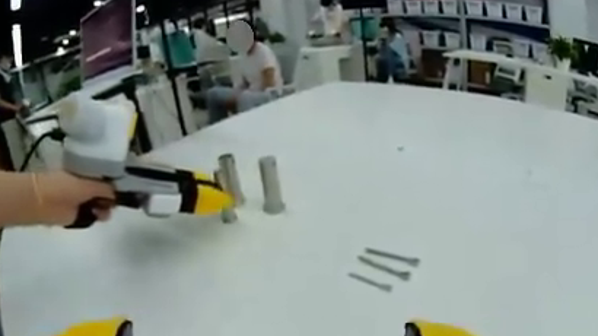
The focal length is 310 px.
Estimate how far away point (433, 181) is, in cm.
36.2
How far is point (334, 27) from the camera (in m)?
4.06
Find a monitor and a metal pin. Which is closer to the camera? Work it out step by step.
Monitor: pixel (108, 28), depth ≈ 70.3 cm
Metal pin: pixel (274, 205), depth ≈ 35.6 cm
Depths: 35.6 < 70.3
Answer: metal pin
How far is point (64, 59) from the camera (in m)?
4.24
